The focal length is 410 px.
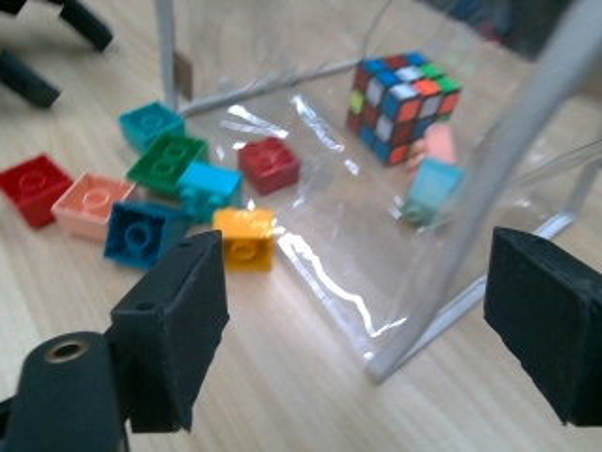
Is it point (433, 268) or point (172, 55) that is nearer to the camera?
point (433, 268)

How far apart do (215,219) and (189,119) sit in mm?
136

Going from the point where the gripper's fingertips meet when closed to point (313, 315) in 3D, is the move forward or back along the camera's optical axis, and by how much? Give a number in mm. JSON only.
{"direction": "forward", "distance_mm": 111}

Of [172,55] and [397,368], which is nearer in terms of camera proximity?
[397,368]

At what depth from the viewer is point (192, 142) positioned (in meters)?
0.27

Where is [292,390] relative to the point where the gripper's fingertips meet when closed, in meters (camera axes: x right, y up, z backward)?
(-0.019, -0.072, -0.085)

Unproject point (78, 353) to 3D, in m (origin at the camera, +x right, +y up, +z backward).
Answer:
(-0.034, -0.020, -0.065)

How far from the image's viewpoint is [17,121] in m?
0.30

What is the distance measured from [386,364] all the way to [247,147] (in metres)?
0.16

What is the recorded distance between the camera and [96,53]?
374 mm

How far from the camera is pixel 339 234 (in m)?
0.26

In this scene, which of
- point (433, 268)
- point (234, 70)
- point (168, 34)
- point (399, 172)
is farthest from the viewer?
point (234, 70)

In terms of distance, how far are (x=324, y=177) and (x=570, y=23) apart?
216 millimetres

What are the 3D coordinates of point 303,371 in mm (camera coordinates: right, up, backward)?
(2, -72, -202)

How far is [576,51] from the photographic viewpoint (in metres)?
0.08

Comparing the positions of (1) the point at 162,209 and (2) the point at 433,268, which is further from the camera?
(1) the point at 162,209

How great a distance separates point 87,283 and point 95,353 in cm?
18.1

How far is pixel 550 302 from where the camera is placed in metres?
0.07

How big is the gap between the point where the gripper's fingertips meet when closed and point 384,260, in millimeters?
144

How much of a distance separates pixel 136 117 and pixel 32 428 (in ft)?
0.88

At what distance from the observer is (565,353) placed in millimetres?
70

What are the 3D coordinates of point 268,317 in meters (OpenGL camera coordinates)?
(-0.017, -0.049, -0.220)

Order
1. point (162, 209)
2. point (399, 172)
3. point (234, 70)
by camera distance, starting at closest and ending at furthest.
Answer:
point (162, 209) → point (399, 172) → point (234, 70)

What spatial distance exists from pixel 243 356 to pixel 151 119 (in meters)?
0.18

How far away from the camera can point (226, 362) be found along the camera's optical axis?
0.20 meters

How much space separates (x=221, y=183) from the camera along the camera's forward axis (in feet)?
0.78

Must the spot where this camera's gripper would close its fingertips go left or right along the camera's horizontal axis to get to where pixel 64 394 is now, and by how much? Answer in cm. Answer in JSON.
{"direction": "left", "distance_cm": 4.6}
